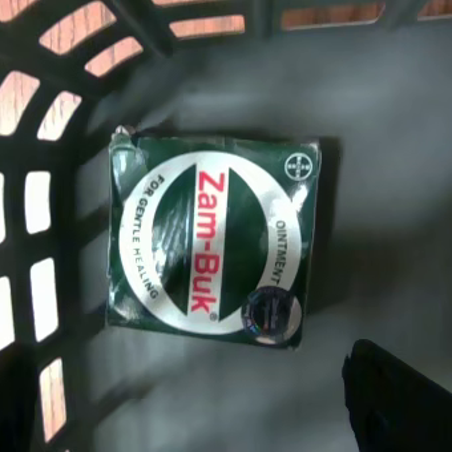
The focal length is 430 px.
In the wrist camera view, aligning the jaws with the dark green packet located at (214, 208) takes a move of 9 mm to the right and 18 mm up.
